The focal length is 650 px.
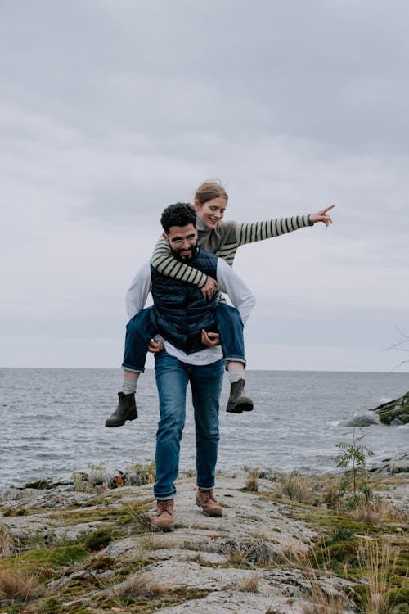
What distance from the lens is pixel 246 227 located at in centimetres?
564

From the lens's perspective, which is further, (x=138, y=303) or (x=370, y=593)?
(x=138, y=303)

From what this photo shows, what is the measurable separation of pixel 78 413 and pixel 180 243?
40.3 m

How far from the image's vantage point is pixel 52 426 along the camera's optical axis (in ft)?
109

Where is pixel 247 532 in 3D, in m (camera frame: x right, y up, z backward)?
(0.35, -1.86, -5.36)

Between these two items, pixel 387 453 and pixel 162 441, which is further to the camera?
pixel 387 453

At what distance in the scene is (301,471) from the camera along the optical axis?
17219 mm

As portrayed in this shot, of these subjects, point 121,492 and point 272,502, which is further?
point 121,492

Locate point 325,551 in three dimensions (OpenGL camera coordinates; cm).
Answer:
(97, -194, -516)

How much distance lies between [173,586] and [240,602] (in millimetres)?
471

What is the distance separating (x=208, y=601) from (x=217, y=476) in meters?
6.54

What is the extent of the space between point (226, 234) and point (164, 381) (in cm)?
139

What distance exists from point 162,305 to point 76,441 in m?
22.4

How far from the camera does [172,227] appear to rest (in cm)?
509

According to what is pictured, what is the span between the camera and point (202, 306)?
5301 millimetres

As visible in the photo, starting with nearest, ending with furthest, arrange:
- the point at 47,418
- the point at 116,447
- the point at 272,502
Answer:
the point at 272,502
the point at 116,447
the point at 47,418

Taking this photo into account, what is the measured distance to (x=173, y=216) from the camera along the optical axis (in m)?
5.06

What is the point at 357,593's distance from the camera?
159 inches

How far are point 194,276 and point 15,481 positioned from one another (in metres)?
13.6

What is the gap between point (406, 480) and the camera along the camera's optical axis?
12.9 m

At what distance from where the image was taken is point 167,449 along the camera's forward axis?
5.20 m

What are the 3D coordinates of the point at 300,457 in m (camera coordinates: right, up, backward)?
(3.27, -5.11, -22.08)

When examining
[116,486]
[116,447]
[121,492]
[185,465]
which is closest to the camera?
[121,492]
